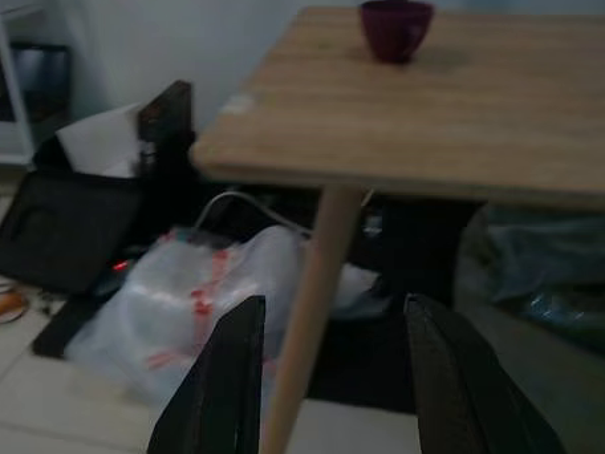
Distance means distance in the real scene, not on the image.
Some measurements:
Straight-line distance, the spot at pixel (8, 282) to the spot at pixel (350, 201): 118.6 cm.
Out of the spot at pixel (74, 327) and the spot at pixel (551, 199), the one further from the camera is the spot at pixel (74, 327).
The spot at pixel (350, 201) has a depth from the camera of 57.8 cm.
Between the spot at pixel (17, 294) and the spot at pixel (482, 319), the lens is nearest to the spot at pixel (482, 319).
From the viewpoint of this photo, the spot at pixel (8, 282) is 139.6 cm away.
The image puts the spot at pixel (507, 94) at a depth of 59.3 cm.
